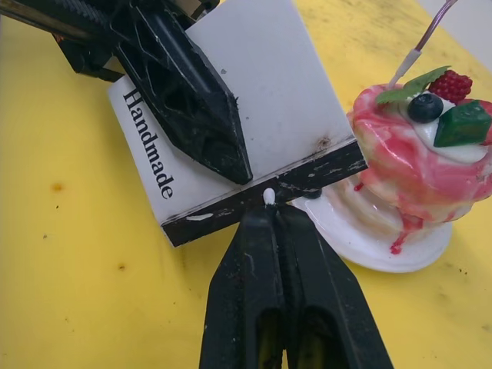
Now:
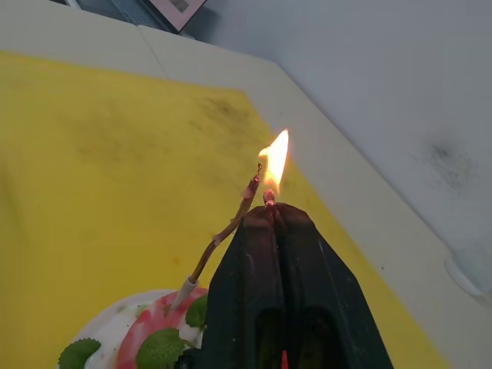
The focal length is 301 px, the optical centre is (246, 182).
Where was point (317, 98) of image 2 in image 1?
out of view
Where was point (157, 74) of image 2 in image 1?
out of view
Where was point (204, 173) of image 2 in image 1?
[364, 43]
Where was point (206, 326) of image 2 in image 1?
on the gripper
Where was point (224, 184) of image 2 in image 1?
[384, 53]
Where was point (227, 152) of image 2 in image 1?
[381, 25]
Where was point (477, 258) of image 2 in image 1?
out of view
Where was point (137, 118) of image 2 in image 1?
out of view
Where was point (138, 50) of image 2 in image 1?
out of view
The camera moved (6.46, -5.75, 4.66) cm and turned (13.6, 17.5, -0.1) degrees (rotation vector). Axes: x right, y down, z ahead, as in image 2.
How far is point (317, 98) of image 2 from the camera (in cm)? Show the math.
In image 1: out of view, so can't triangulate
Depth by eye ≈ 74.5 cm
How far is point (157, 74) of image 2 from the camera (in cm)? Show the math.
In image 1: out of view, so can't triangulate
Depth by eye ≈ 43.8 cm
